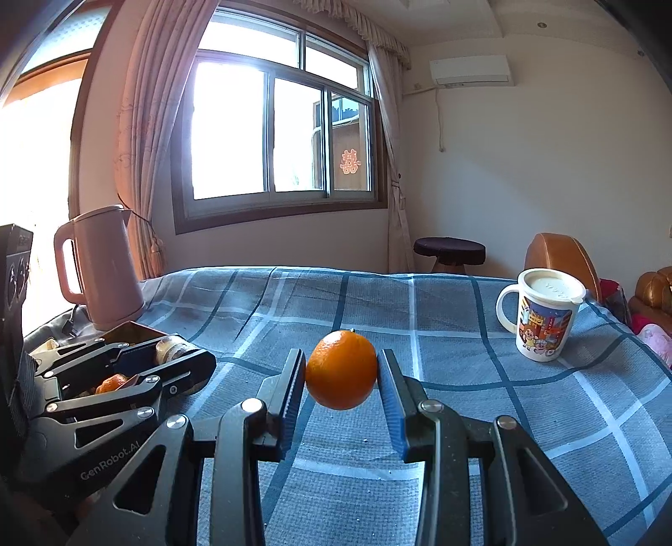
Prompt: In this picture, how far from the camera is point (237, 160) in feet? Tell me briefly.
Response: Maybe 4 feet.

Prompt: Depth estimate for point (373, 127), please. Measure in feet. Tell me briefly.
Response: 7 feet.

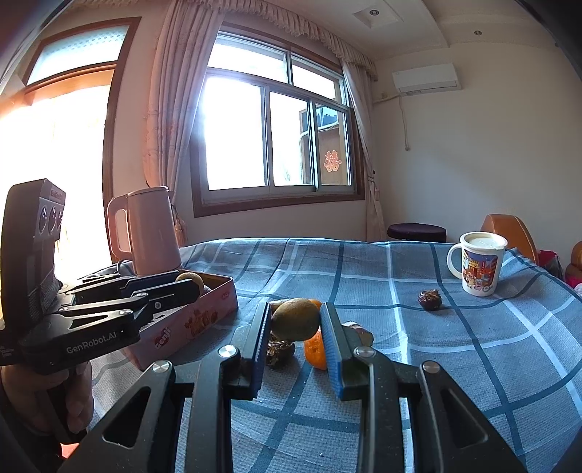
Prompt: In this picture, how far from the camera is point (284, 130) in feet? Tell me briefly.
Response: Maybe 6 feet.

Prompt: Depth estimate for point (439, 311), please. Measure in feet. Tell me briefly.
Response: 1 foot.

